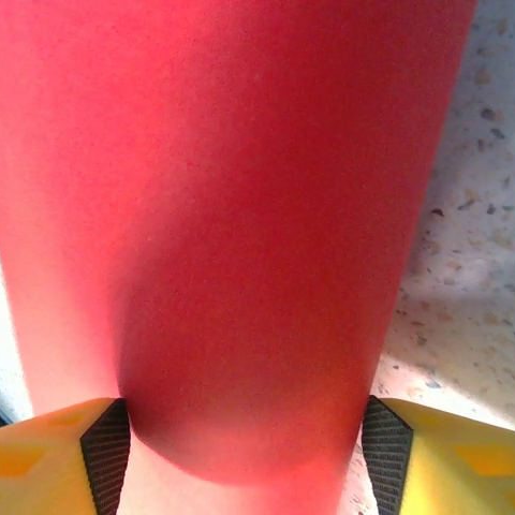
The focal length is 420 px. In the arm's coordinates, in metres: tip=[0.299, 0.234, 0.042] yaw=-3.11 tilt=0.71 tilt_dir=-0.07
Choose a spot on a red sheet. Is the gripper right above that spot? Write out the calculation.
Red sheet: pixel (203, 168)
Spot straight below the gripper: (246, 417)
Gap right in the image ≈ 0.001 m
Gap up in the image ≈ 0.056 m
Image right, in the arm's axes = (cos(yaw), sin(yaw)) = (cos(-3.11), sin(-3.11)) = (-1.000, -0.032)
Image up, in the arm's axes = (-sin(yaw), cos(yaw)) = (0.032, -1.000)
Move = gap right · image right + gap up · image up = 0.001 · (-1.000, -0.032) + 0.056 · (0.032, -1.000) = (0.001, -0.056) m
Goal = tip + move = (0.299, 0.234) + (0.001, -0.056) = (0.300, 0.178) m
Length of the move = √(0.001² + (-0.056)²) = 0.056 m
Lined up (within 0.02 m)? 0.056 ≥ 0.02, so no
